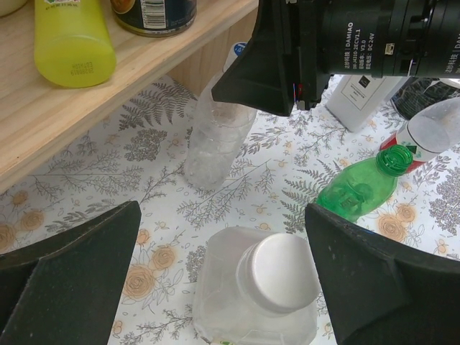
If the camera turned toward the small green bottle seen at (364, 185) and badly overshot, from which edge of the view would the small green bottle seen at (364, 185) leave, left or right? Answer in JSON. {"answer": "left"}
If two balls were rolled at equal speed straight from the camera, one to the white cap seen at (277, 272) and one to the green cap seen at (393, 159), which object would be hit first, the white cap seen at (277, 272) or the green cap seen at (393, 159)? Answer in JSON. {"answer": "the white cap"}
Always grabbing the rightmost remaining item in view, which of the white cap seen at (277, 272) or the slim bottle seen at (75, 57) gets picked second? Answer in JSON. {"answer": "the slim bottle"}
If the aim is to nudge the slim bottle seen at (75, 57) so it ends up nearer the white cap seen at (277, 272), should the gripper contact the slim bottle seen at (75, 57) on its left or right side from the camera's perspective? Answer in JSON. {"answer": "left"}
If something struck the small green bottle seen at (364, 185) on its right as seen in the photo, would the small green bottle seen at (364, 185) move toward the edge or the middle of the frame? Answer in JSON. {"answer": "the middle"}
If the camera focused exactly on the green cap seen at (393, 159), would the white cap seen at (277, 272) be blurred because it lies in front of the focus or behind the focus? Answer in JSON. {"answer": "in front of the focus"}
